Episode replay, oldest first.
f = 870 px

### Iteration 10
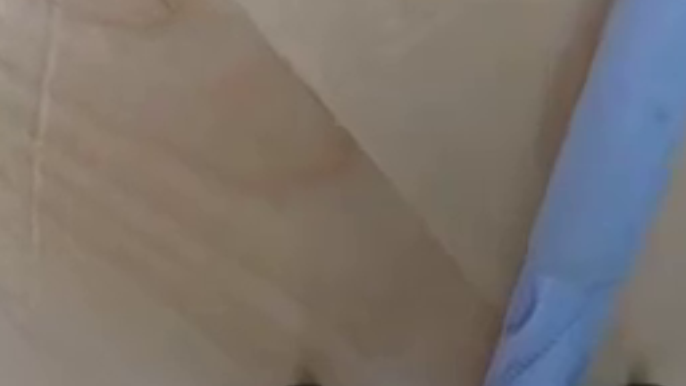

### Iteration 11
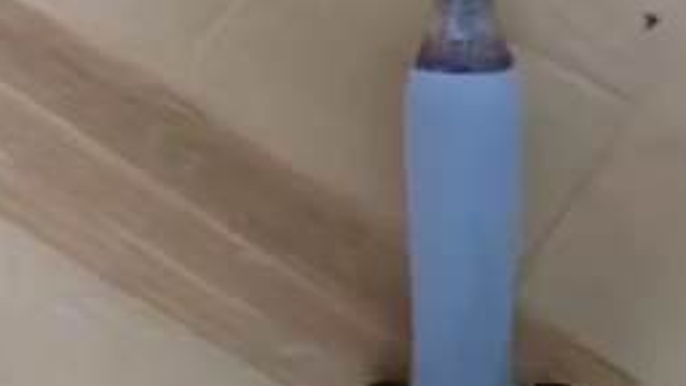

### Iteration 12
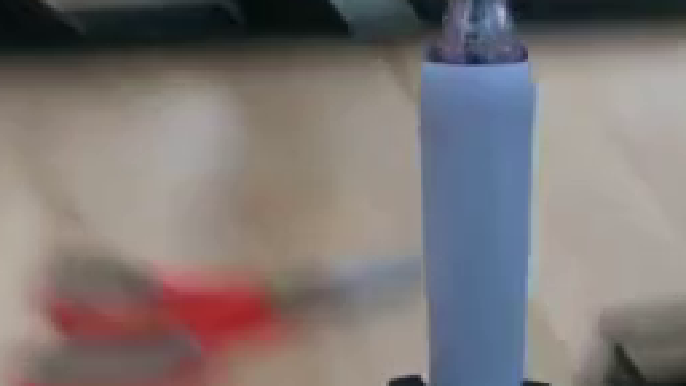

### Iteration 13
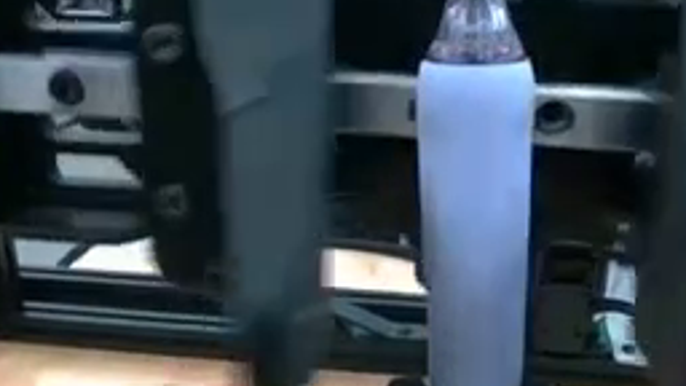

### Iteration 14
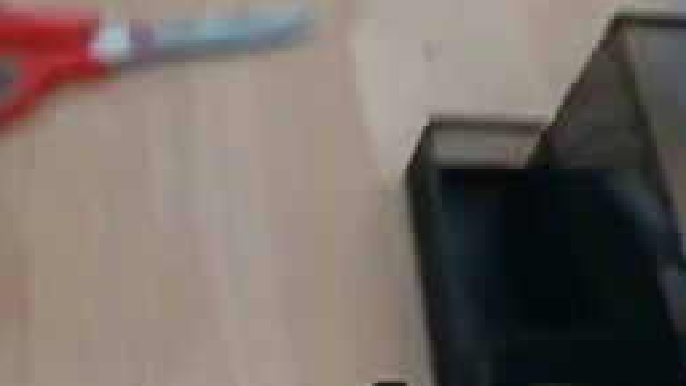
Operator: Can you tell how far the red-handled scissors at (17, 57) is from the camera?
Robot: 35.7 centimetres
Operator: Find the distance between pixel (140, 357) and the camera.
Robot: 30.6 centimetres
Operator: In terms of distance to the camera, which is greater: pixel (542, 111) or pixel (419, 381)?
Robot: pixel (542, 111)
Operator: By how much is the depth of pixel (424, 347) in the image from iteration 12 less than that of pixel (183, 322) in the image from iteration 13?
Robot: 20.1 centimetres
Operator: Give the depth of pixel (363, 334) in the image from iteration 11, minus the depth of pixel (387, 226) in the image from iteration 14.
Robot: -26.8 centimetres
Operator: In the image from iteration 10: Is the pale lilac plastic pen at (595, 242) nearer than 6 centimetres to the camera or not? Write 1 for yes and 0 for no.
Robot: 0
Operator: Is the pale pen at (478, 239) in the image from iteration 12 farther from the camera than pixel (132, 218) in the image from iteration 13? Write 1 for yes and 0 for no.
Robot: 0
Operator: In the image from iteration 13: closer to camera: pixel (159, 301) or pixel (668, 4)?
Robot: pixel (668, 4)
